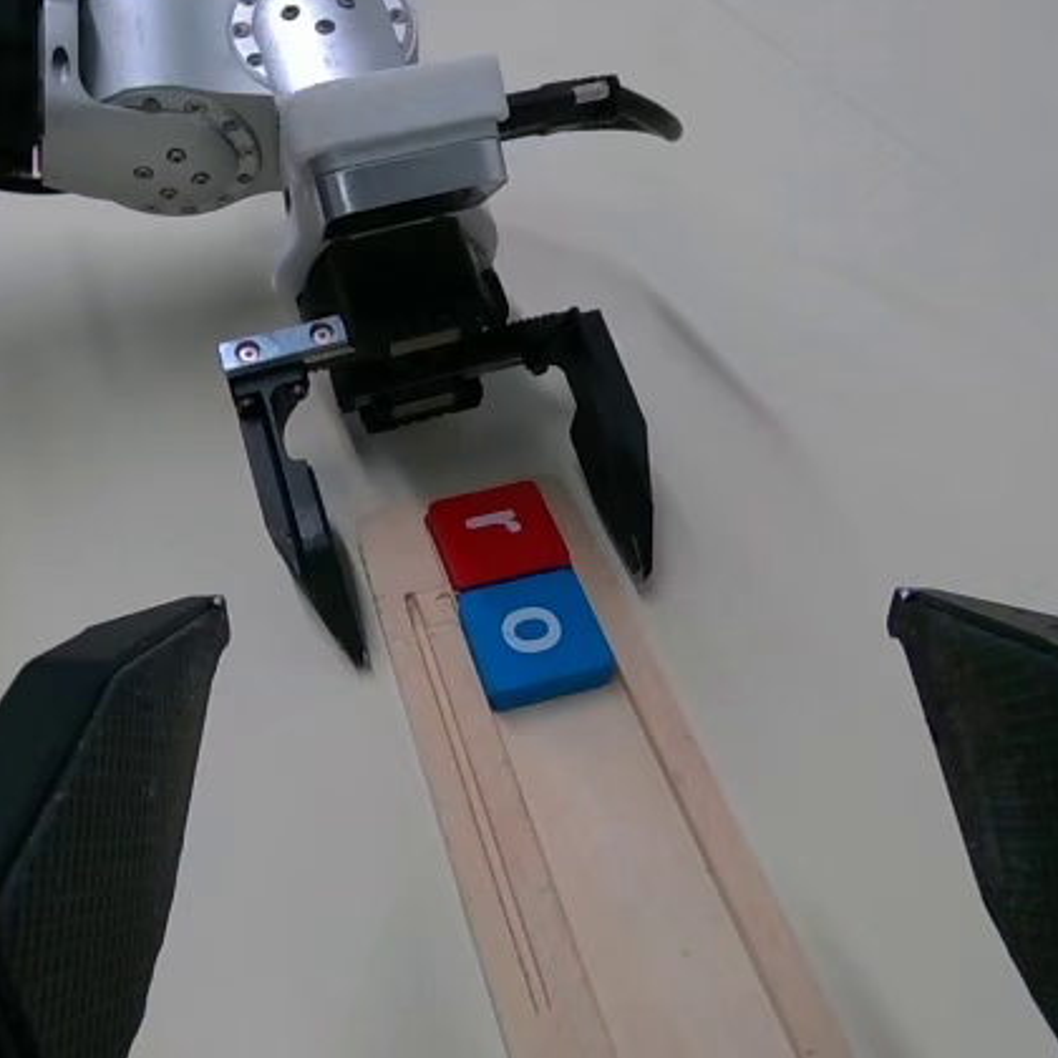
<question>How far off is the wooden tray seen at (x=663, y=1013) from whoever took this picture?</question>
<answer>Around 198 mm.</answer>
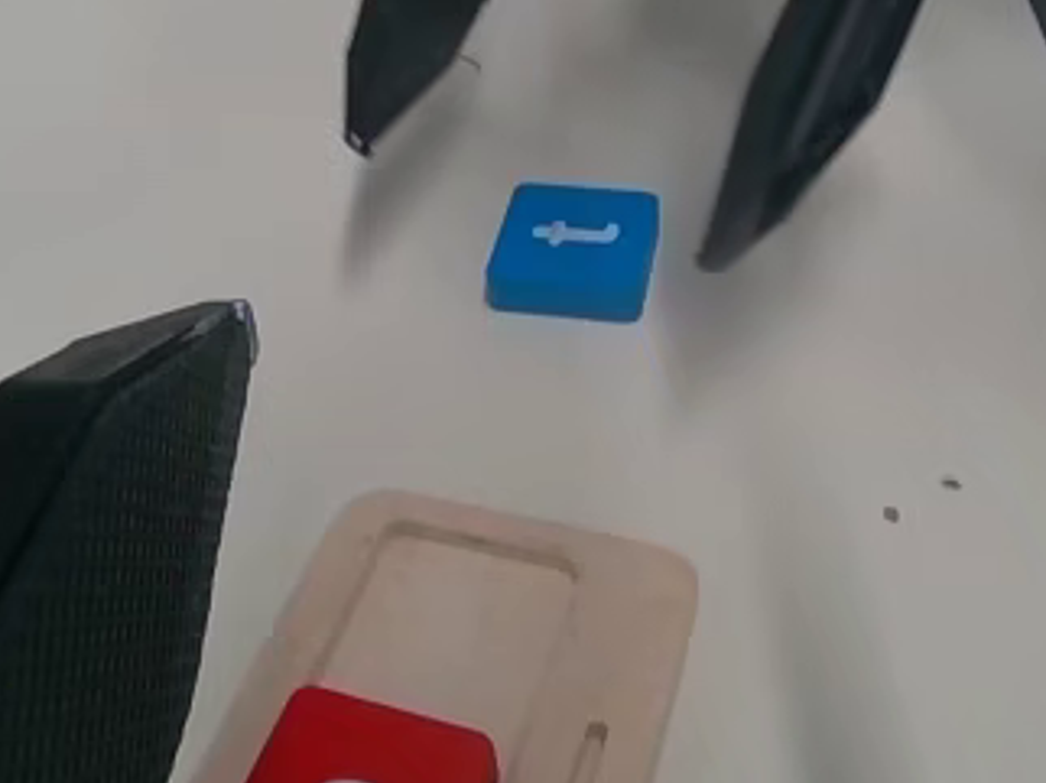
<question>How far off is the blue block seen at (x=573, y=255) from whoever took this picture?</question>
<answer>Around 259 mm.</answer>
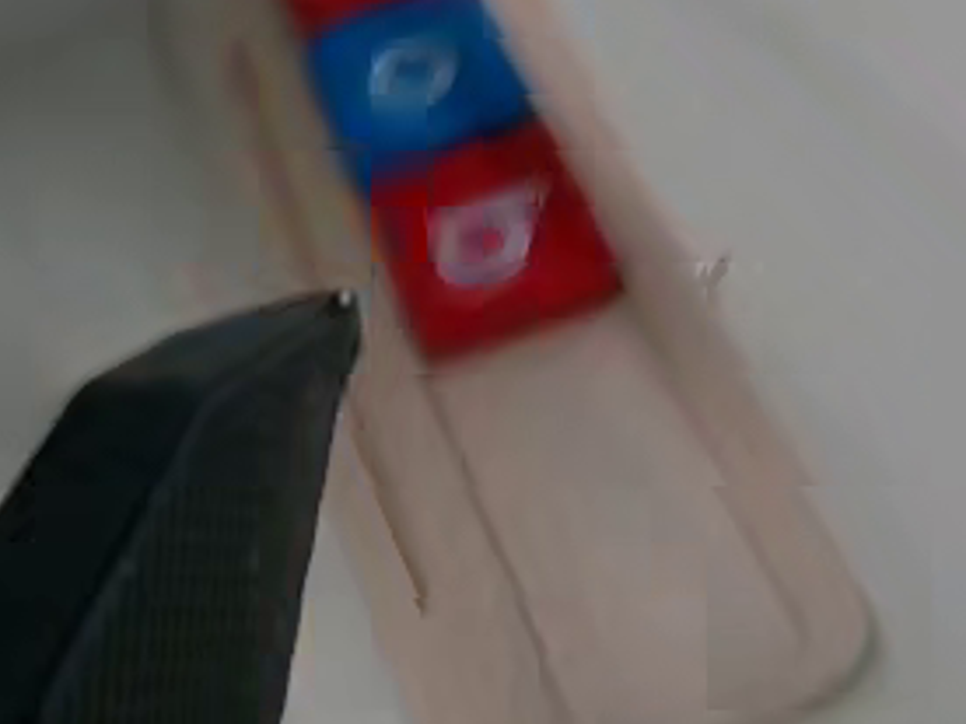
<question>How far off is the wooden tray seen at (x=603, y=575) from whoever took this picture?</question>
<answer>Around 197 mm.</answer>
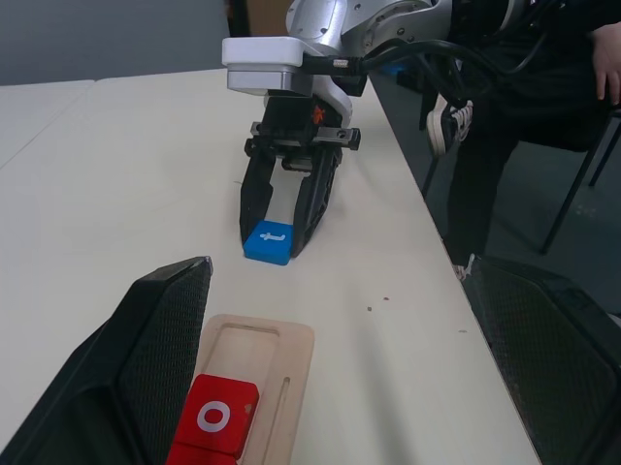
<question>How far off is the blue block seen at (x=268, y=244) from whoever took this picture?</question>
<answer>Around 255 mm.</answer>
